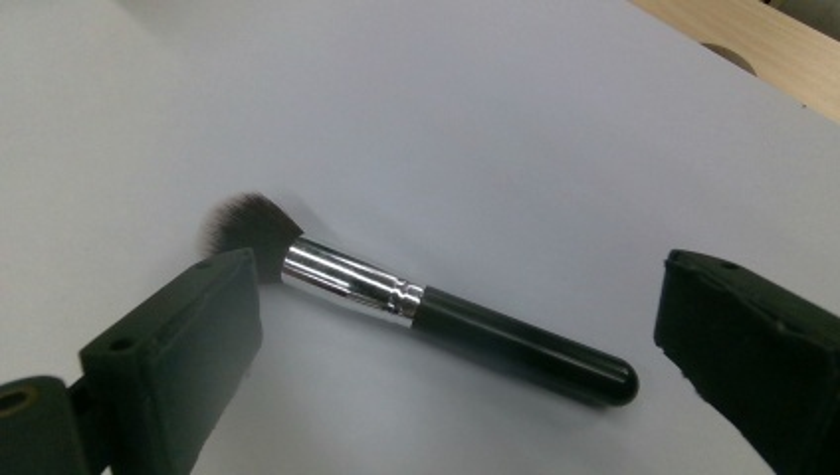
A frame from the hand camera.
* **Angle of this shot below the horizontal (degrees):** 64 degrees
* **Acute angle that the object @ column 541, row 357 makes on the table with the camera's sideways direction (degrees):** 24 degrees
